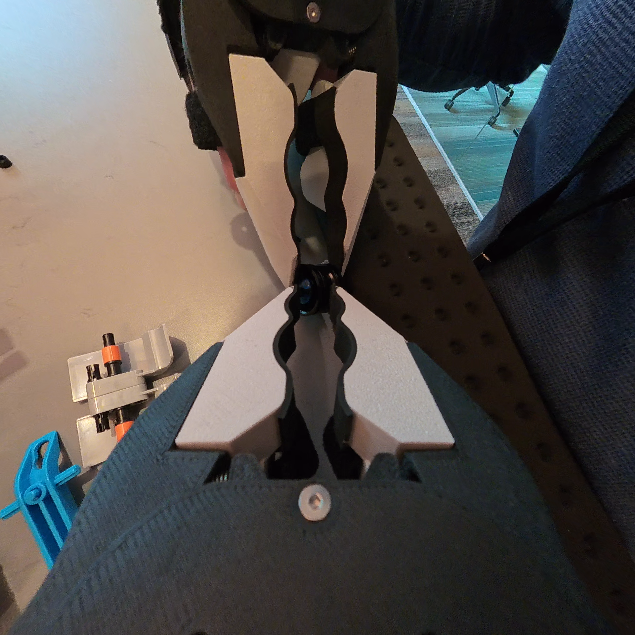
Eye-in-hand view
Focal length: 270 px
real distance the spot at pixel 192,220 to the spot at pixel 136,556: 7.3 inches
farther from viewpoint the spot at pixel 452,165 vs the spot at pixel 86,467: the spot at pixel 452,165
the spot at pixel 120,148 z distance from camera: 7.8 inches
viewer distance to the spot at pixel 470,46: 8.6 inches
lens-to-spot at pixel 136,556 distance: 1.7 inches
